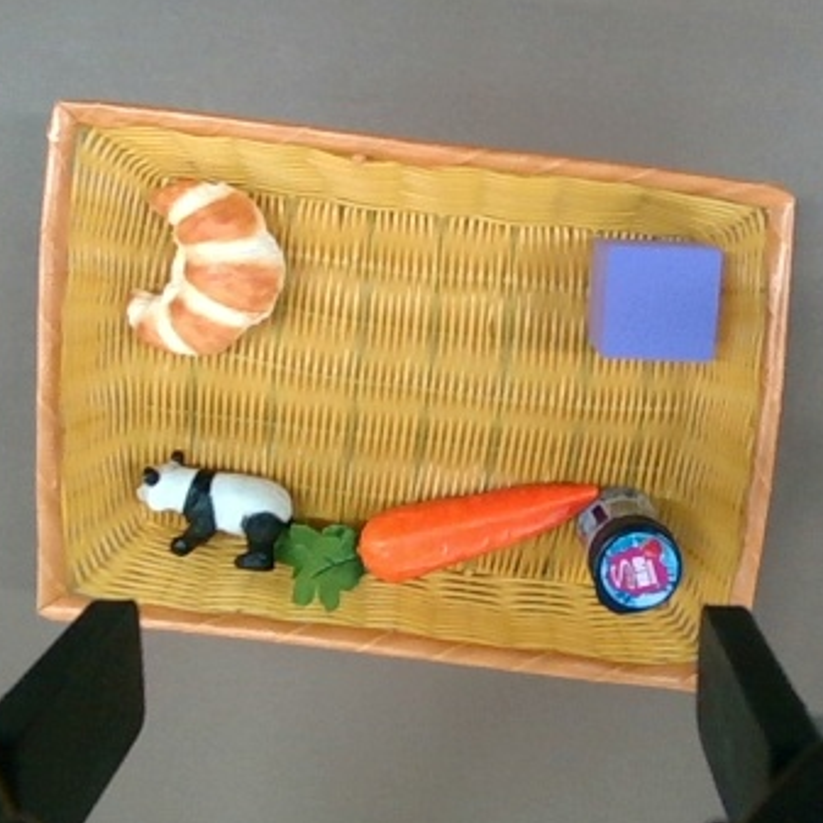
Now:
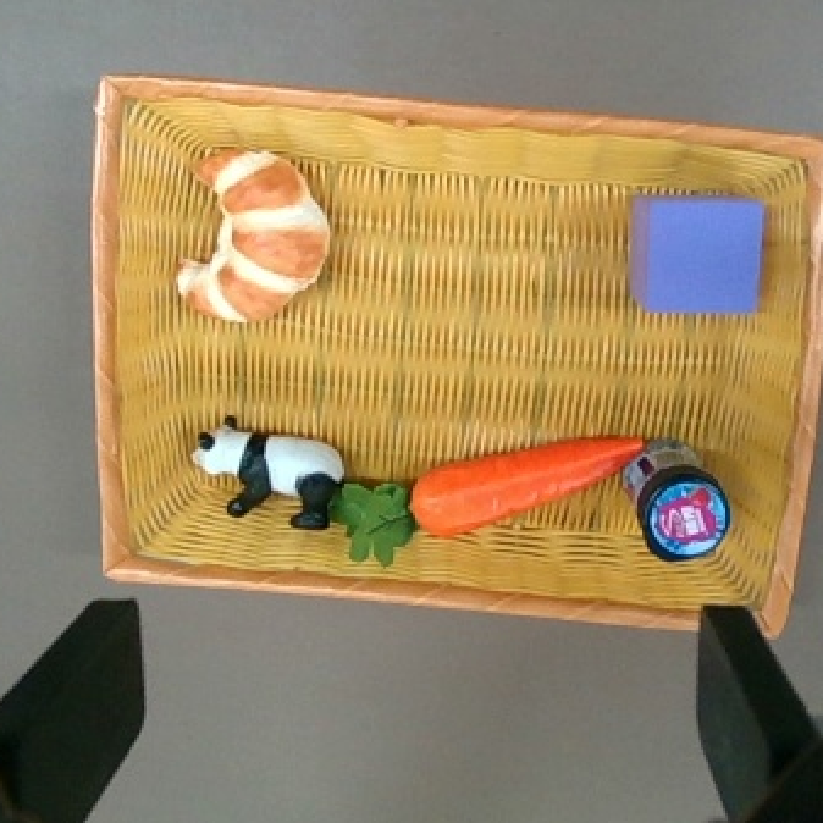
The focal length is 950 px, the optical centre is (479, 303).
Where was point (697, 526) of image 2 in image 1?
[648, 577]
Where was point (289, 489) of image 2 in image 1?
[234, 528]
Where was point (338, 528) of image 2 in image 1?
[284, 570]
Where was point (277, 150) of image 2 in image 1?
[234, 182]
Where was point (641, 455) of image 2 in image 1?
[595, 503]
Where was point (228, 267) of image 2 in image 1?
[179, 299]
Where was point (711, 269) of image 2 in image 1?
[669, 316]
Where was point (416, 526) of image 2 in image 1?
[364, 570]
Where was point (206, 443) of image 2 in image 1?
[151, 478]
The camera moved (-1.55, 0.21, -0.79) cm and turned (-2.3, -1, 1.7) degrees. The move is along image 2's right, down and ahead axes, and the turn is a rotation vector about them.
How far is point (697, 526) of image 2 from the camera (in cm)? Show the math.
In image 1: (648, 577)
Lens distortion: small
With the camera's turn undone = (648, 577) rotated by (2.3, 1, -1.7) degrees = (671, 532)
Parallax in x = 671 - 697 = -26 px
Pixels from centre = 671 - 479 = 192 px
Depth = (focal length × move right - pixels from centre × move ahead) / parallax = (950 × (-1.55) - 192 × (-0.79)) / (-26) = (-1472.5 - (-151.68)) / (-26) = -1320.82 / (-26) = 50.8 cm
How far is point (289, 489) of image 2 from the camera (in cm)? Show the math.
In image 1: (234, 528)
Lens distortion: small
With the camera's turn undone = (234, 528) rotated by (2.3, 1, -1.7) degrees = (260, 494)
Parallax in x = 260 - 289 = -29 px
Pixels from centre = 260 - 479 = -219 px
Depth = (focal length × move right - pixels from centre × move ahead) / parallax = (950 × (-1.55) - (-219) × (-0.79)) / (-29) = (-1472.5 - 173.01) / (-29) = -1645.51 / (-29) = 56.7 cm
